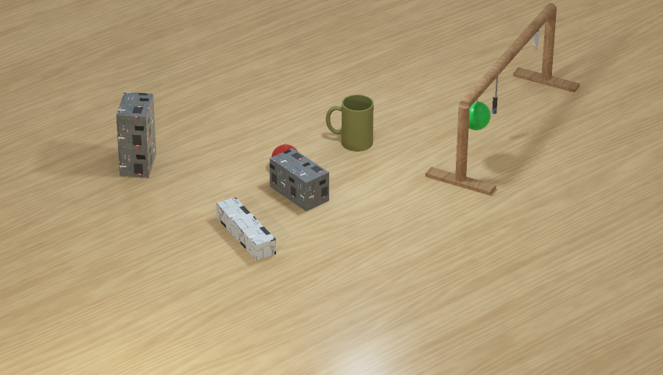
Input: Give me the depth of the ball at x=478, y=116. Use m.
Output: 4.84 m
Input: How far is it from the point at x=617, y=172 over to the mug at x=355, y=122? Use m.
Output: 0.60 m
Input: How far back from the lens is the mug at x=355, y=122? Use m.
Output: 4.96 m
Input: How far is it from the ball at x=478, y=116 over to the point at x=190, y=52? Use m.
Output: 0.87 m
Input: I need the actual distance from the point at x=272, y=158 to the box at x=245, y=228, not the on-screen one. Use m.
Output: 0.23 m
Input: Estimate the distance that separates the point at x=141, y=148 and the point at x=639, y=326. Use m.
Output: 1.18 m
Input: Let me know the depth of the point at x=141, y=148. Use m.
Output: 4.87 m
Input: Camera distance of the point at x=190, y=52? Use m.
Output: 5.37 m
